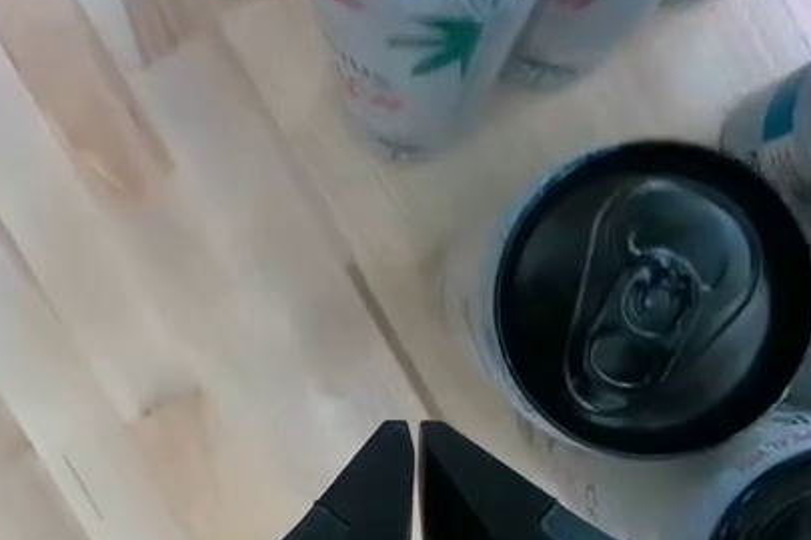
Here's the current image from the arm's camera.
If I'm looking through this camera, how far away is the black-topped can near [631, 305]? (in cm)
11.0 cm
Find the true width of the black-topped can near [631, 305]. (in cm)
5.6 cm
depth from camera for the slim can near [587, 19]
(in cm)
18.6 cm
